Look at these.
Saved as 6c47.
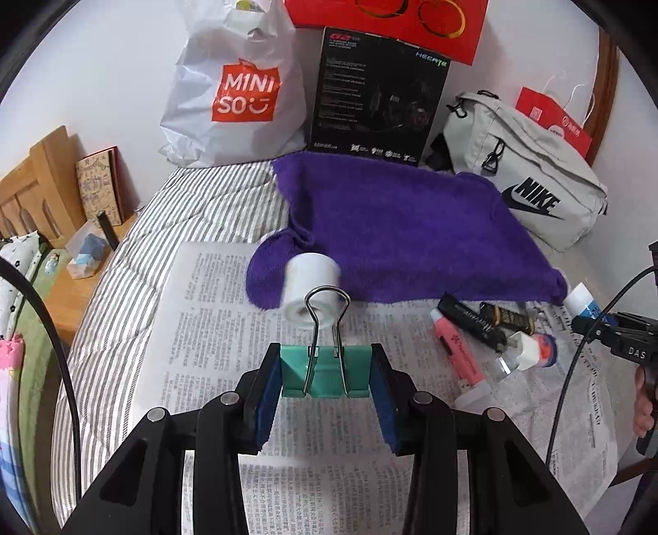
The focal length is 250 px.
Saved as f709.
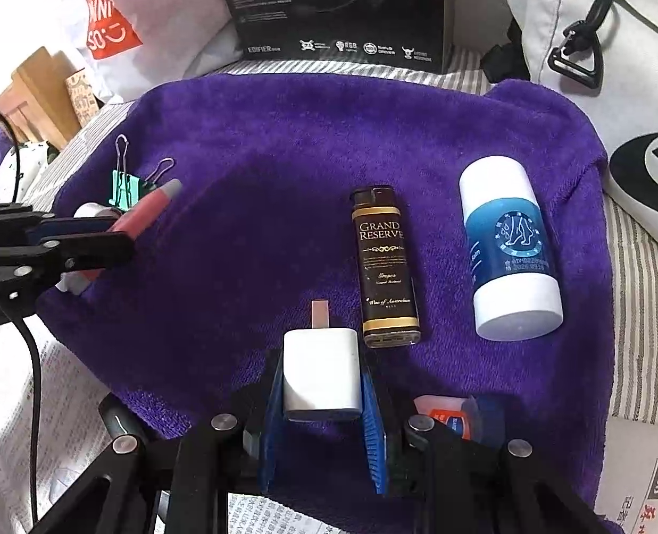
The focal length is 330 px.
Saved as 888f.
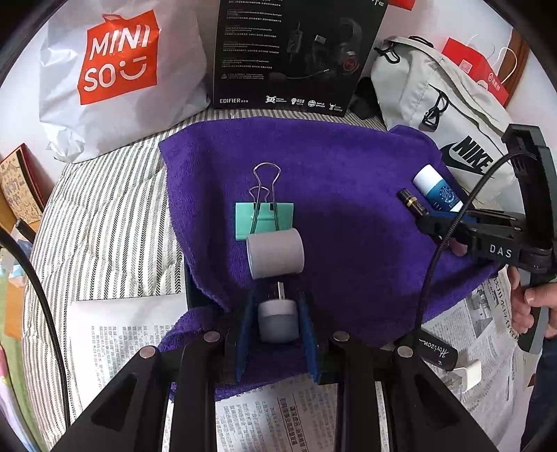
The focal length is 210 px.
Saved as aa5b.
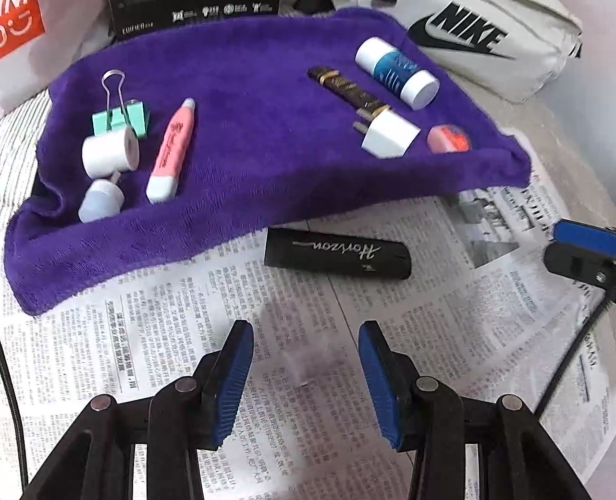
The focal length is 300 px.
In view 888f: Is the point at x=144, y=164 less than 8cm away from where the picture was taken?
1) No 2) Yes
1)
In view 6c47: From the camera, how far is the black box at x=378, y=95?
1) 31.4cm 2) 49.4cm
1)
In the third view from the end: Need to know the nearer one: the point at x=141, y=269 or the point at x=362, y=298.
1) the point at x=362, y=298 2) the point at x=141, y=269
1)
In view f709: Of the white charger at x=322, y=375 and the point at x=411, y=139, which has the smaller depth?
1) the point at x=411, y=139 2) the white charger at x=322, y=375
2)
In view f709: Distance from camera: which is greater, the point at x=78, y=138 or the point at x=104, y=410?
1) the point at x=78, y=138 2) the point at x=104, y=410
1)
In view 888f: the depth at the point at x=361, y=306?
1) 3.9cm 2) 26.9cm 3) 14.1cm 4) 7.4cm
3)
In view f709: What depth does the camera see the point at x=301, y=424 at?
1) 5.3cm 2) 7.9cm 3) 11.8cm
3)
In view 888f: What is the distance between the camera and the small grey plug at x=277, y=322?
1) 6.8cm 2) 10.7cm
2)
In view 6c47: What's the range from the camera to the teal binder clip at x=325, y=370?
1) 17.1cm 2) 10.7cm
2)
